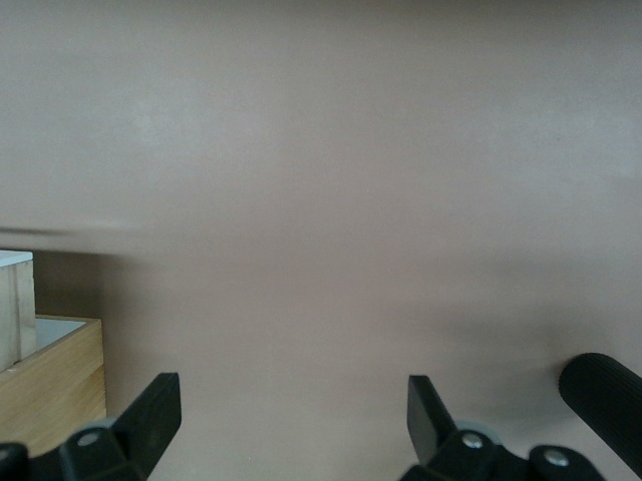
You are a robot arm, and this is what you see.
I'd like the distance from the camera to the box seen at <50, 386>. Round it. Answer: 50 centimeters
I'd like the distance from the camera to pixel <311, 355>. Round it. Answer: 59 centimeters
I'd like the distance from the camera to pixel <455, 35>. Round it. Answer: 50 centimeters
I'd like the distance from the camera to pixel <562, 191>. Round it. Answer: 53 centimeters
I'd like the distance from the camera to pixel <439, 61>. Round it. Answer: 51 centimeters
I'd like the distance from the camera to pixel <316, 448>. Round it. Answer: 62 centimeters
